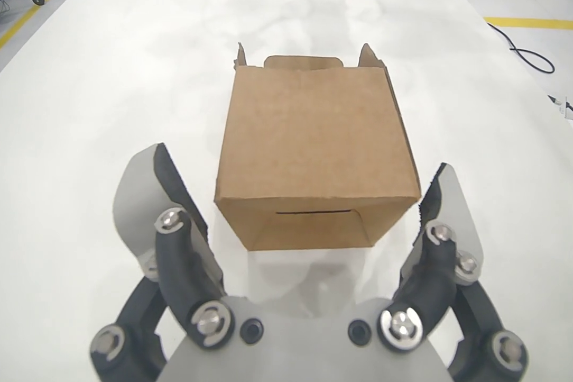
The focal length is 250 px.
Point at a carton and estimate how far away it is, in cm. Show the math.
Pixel: (312, 139)
Endpoints: (221, 154), (410, 145)
Size in pixels = sqrt((410 - 221)**2 + (154 - 145)**2) = 189 px
Real size ~ 7.9 cm
Distance from the camera = focal length * real size / size in pixels = 250 * 7.9 / 189 = 10.4 cm
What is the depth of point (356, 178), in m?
0.096
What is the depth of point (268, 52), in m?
0.275
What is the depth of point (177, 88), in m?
0.241
